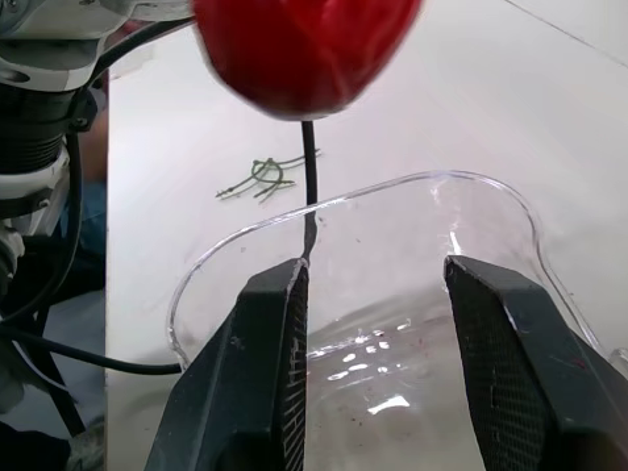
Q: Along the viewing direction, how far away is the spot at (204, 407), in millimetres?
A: 62 millimetres
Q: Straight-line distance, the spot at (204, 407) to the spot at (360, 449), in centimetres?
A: 18.8 centimetres
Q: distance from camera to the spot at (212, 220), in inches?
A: 15.0 inches
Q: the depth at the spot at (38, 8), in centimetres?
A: 15.5 centimetres
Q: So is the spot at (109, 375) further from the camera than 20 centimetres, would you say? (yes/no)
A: yes
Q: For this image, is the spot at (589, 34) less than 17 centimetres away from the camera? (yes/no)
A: no
